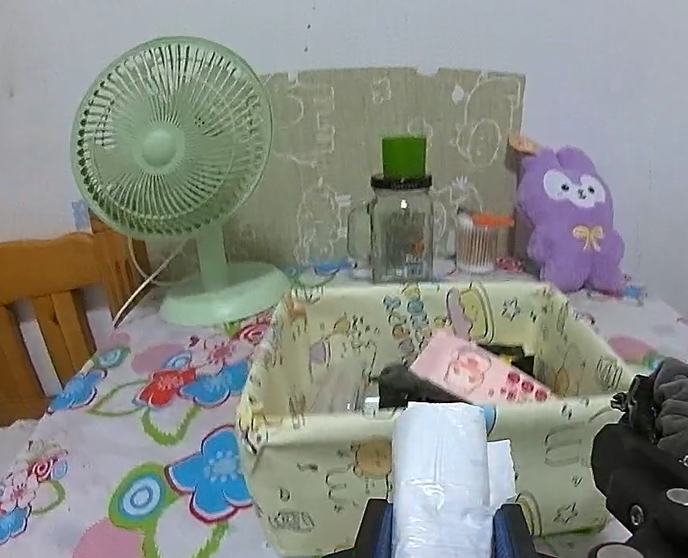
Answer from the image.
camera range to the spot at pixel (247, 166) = 18.9 inches
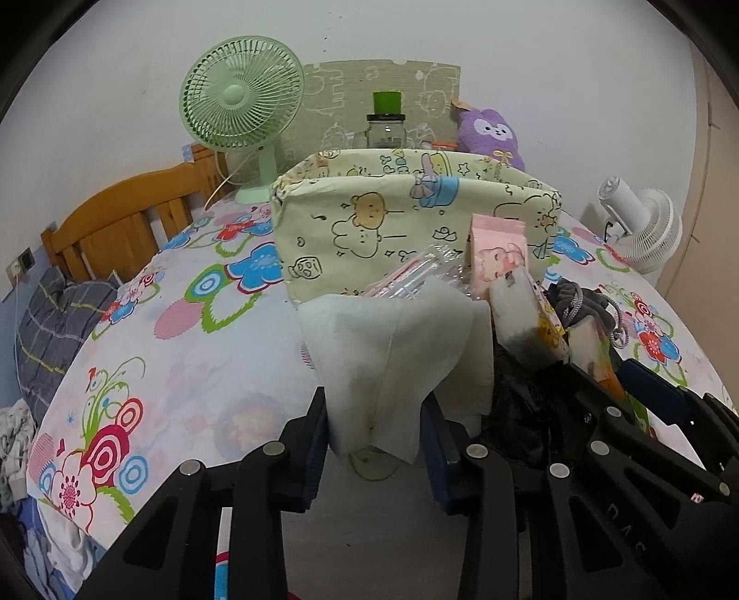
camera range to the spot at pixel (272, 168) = 18.9 inches
